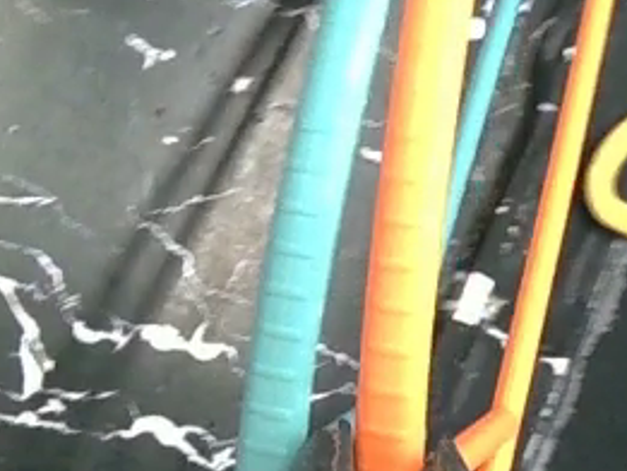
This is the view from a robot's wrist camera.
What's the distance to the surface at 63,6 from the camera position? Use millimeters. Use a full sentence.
The estimated depth of the surface at 63,6 from the camera is 337 mm.
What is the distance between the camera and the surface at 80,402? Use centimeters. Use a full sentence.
The range from the camera to the surface at 80,402 is 33.7 cm.
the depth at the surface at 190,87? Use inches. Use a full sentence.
The camera is separated from the surface at 190,87 by 13.8 in.
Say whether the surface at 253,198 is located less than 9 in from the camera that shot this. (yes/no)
no
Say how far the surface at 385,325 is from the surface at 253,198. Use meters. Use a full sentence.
The distance from the surface at 385,325 to the surface at 253,198 is 0.228 m.
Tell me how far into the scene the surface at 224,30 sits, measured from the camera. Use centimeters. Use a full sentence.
Seen from the camera, the surface at 224,30 lies at a depth of 35.6 cm.
